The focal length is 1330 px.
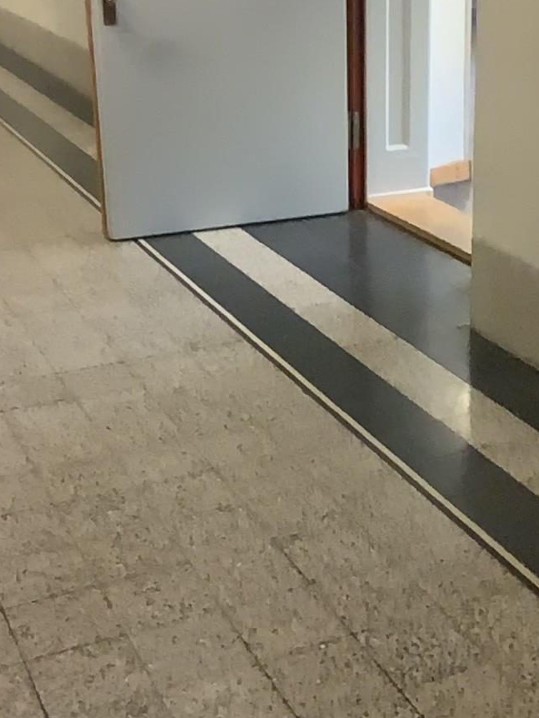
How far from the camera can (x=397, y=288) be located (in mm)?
4558

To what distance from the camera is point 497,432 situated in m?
3.49

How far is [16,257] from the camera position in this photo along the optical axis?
4909 mm

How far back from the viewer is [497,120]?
3.86 meters

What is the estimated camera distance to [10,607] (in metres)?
2.76

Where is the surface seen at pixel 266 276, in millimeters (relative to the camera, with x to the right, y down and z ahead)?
(-10, -293, 4694)

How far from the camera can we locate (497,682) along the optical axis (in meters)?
2.46

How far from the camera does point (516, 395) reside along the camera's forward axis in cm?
372

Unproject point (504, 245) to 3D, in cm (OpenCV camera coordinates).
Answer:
(71, -34, 399)

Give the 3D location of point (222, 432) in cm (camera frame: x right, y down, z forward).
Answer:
(-12, 19, 352)

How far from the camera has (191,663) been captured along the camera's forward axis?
101 inches

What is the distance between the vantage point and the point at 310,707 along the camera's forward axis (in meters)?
2.41
